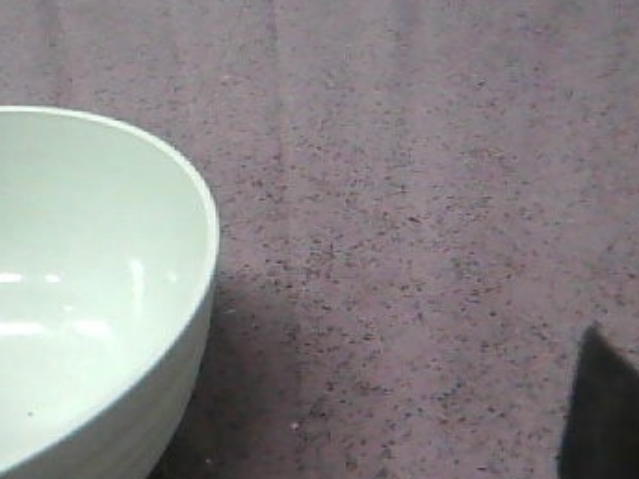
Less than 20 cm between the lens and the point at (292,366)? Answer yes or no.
no
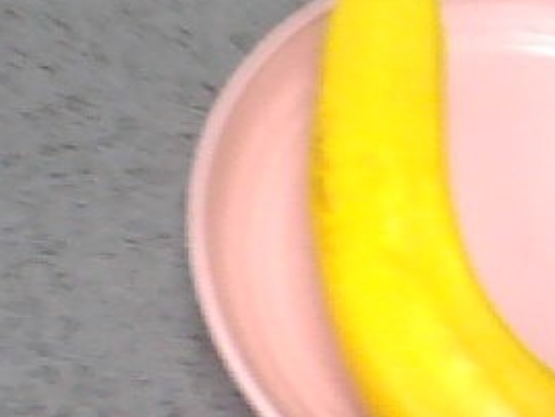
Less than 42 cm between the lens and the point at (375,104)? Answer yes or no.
yes
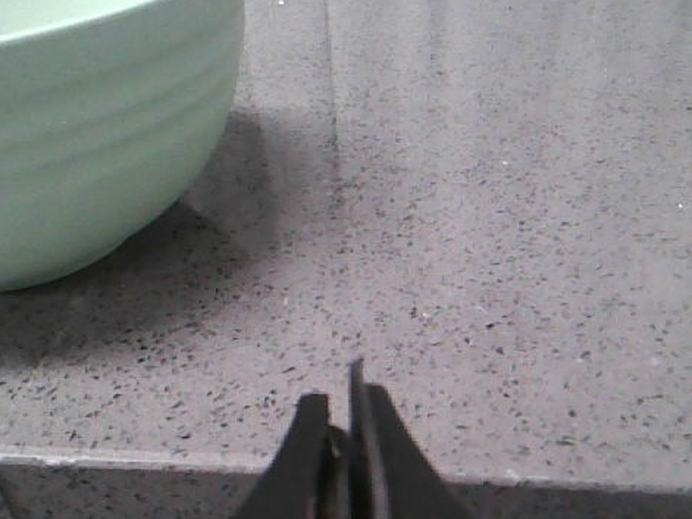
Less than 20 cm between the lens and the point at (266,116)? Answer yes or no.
no
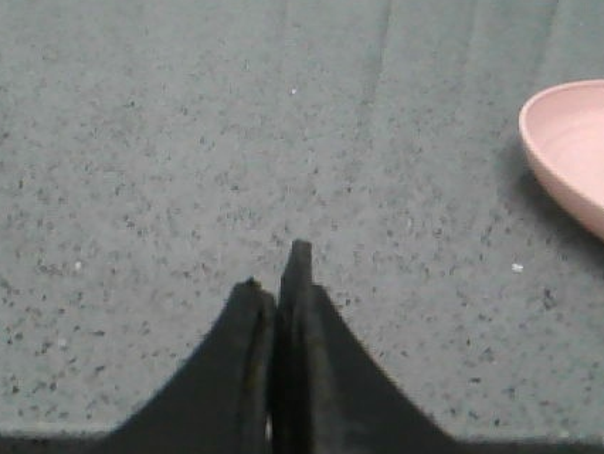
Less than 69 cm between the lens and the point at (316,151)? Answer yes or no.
yes
